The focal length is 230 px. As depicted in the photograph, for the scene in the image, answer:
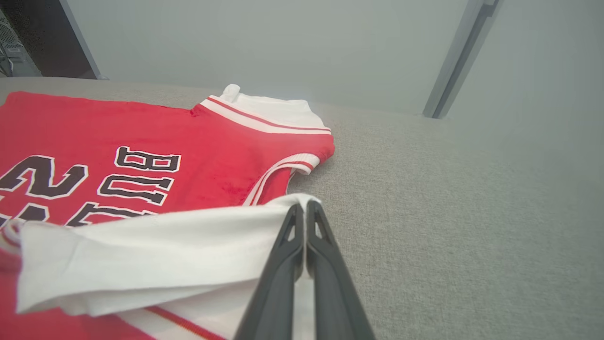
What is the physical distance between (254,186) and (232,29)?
1.783 feet

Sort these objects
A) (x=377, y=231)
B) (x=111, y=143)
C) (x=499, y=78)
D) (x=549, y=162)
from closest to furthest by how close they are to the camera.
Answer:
(x=377, y=231), (x=111, y=143), (x=549, y=162), (x=499, y=78)

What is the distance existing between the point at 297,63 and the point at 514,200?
537mm

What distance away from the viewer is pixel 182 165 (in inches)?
8.11

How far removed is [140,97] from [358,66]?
0.475 m

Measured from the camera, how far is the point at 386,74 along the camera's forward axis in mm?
570

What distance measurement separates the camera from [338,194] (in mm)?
197

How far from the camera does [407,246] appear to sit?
169mm

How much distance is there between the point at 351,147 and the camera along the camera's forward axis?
25.4 cm

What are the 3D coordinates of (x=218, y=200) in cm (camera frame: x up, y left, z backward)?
(-1.0, 6.4, -18.0)

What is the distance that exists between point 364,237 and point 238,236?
9.7 centimetres

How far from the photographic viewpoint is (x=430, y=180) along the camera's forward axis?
8.77 inches

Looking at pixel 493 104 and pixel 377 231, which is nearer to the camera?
pixel 377 231

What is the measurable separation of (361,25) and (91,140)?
0.544m

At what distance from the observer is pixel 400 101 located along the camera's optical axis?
611mm

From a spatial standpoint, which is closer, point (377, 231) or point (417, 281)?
point (417, 281)

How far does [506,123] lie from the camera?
23.58 inches

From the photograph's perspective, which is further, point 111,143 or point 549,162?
point 549,162

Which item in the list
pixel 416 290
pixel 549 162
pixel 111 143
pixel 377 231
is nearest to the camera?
pixel 416 290

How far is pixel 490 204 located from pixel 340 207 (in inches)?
5.59

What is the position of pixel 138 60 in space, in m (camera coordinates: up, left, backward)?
(0.359, 0.455, -0.639)

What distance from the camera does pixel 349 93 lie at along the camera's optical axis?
2.020ft

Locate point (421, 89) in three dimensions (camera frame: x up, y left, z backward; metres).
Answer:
(0.251, -0.303, -0.581)
